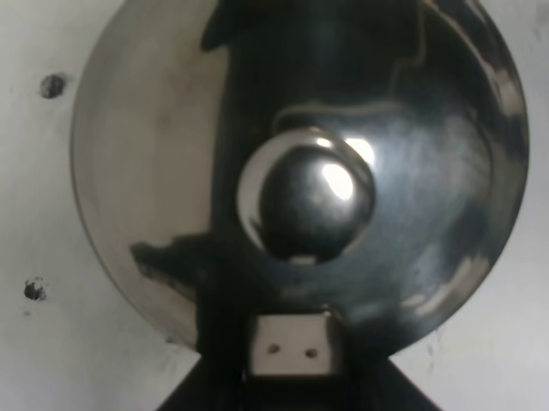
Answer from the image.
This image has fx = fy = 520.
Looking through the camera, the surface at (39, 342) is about 196mm away.
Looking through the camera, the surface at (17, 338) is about 198mm away.
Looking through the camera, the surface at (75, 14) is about 200mm away.
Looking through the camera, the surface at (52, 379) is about 195mm away.
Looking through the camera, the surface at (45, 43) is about 201mm away.
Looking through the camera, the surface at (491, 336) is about 172mm away.
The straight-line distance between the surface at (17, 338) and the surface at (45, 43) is 113mm.
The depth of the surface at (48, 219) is 198mm.
